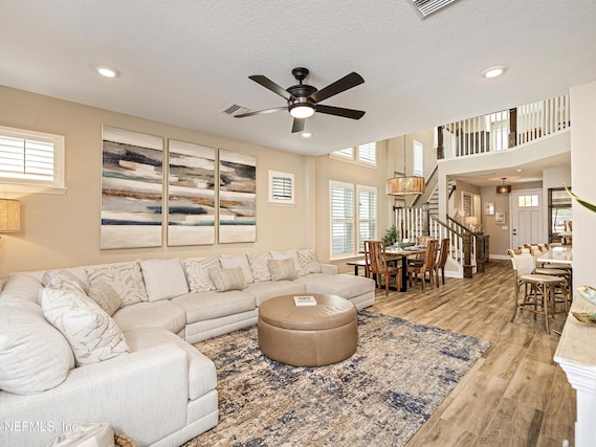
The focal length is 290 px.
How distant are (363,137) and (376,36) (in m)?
2.64

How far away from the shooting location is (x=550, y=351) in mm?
3003

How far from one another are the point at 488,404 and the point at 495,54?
279 cm

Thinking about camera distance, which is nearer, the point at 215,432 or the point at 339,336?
the point at 215,432

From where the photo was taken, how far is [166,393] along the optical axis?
172 cm

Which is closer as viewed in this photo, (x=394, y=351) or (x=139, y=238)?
(x=394, y=351)

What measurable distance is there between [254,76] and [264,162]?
310cm

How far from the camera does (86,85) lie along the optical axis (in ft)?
9.88

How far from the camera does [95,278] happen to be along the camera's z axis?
3.16m

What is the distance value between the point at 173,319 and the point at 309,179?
13.1 ft

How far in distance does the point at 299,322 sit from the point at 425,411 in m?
1.19

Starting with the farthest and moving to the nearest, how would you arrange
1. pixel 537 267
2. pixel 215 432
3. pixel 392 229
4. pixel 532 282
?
pixel 392 229
pixel 537 267
pixel 532 282
pixel 215 432

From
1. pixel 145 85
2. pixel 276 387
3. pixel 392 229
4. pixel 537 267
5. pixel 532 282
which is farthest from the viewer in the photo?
pixel 392 229

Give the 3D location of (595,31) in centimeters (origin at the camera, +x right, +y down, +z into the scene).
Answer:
(223, -144, 219)

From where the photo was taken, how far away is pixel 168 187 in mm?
4146

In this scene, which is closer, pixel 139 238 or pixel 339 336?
pixel 339 336

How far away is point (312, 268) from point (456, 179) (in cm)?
575

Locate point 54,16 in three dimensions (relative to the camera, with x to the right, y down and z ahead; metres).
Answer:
(-1.67, -1.43, 2.01)

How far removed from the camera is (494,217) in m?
10.1

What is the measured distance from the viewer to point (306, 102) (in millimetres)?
2662

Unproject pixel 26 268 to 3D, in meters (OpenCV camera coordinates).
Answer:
(-2.93, 0.49, 3.16)

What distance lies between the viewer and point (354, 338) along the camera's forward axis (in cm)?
297

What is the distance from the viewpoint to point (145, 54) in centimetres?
247
